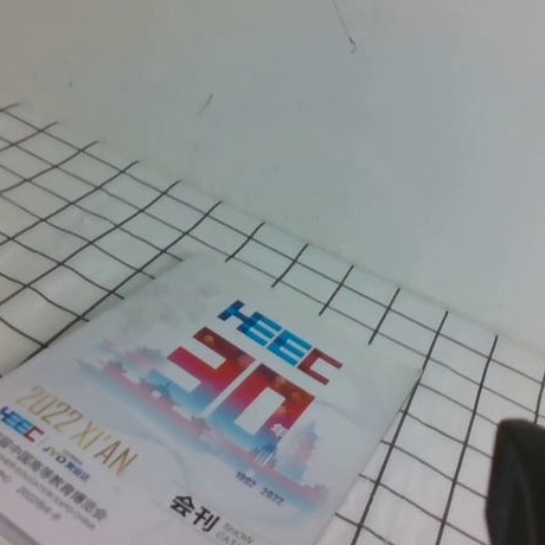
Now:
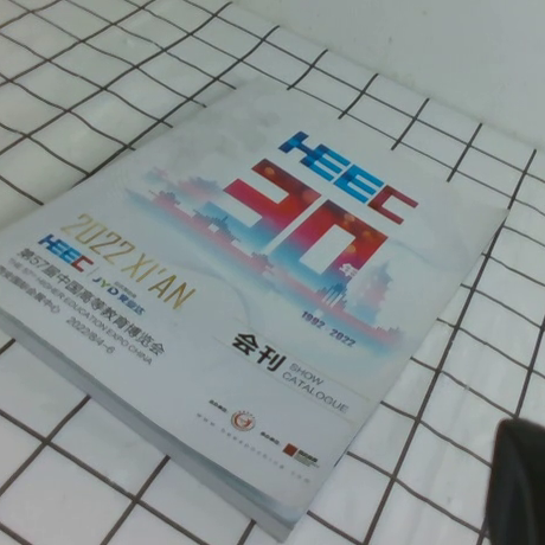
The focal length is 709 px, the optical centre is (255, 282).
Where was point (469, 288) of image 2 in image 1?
[388, 444]
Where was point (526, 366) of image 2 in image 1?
[440, 519]
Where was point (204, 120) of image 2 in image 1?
[152, 291]
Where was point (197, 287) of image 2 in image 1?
[139, 452]
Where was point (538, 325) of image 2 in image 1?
[450, 478]
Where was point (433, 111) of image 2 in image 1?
[356, 278]
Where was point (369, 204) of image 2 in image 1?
[298, 366]
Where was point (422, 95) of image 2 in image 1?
[347, 263]
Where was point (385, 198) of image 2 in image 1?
[313, 360]
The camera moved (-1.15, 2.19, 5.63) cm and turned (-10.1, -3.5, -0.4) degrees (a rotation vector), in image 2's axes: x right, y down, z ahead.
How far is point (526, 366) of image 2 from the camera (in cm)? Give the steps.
In image 1: (440, 519)
Lens distortion: small
Without the rotation = (440, 519) rotated by (10.1, 3.5, 0.4) degrees = (477, 391)
Disparity in x = 477 - 526 = -49 px
Pixels from centre = 477 - 255 = 222 px
Depth = (focal length * move right - pixels from centre * move ahead) / disparity = (709 * (-1.15) - 222 * 5.63) / (-49) = (-815.35 - 1249.86) / (-49) = -2065.21 / (-49) = 42.1 cm
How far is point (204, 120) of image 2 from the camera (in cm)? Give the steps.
In image 1: (152, 291)
Lens distortion: small
Without the rotation = (152, 291) rotated by (10.1, 3.5, 0.4) degrees = (195, 165)
Disparity in y = 165 - 120 = 45 px
Pixels from centre = 165 - 282 = -117 px
Depth = (focal length * move down - pixels from centre * move ahead) / disparity = (709 * 2.19 - (-117) * 5.63) / 45 = (1552.71 - (-658.71)) / 45 = 2211.42 / 45 = 49.1 cm
